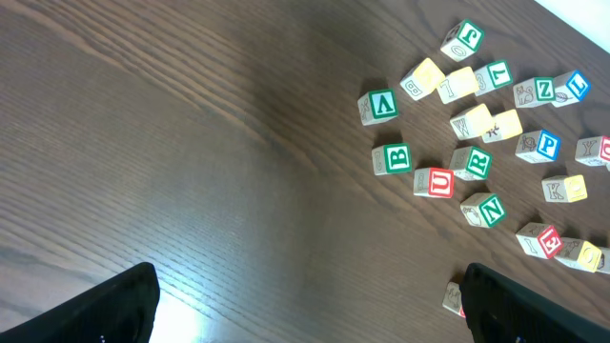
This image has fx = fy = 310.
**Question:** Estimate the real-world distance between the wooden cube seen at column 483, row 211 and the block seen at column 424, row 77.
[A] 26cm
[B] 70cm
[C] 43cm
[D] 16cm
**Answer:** [D]

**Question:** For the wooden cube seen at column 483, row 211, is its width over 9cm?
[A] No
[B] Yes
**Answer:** [A]

